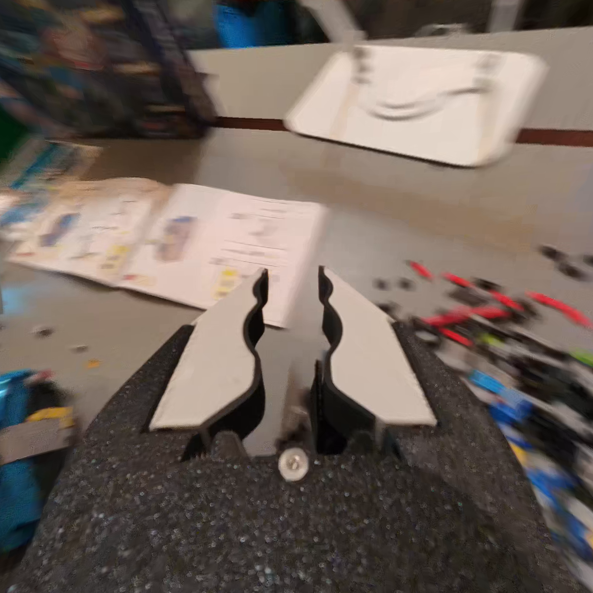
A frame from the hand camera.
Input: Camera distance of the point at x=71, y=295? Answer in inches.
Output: Roughly 11.0 inches from the viewpoint.
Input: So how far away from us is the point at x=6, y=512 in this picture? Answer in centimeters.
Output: Close to 15.6 centimeters.
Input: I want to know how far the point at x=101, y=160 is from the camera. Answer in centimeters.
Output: Roughly 37.1 centimeters from the viewpoint.
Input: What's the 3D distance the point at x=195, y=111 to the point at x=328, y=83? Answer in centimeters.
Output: Approximately 16.7 centimeters.
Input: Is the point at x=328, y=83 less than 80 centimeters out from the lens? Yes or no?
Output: Yes
